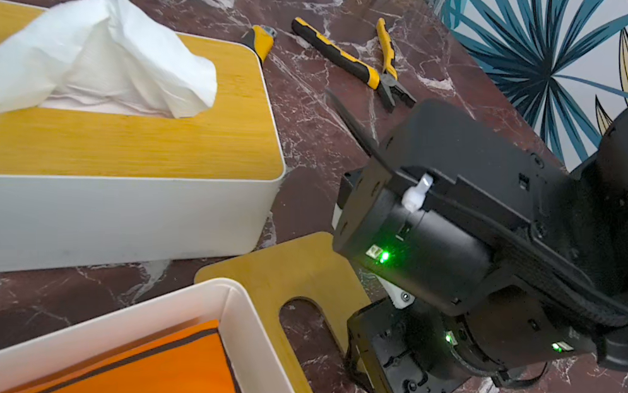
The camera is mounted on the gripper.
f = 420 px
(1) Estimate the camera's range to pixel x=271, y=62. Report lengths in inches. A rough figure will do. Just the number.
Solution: 20
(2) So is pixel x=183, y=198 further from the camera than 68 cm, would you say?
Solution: no
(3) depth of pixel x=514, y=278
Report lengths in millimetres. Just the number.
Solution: 148
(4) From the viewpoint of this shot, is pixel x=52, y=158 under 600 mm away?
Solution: yes
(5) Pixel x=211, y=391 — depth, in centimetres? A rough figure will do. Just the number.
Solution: 22
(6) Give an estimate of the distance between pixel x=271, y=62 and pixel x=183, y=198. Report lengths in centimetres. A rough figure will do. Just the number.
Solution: 28
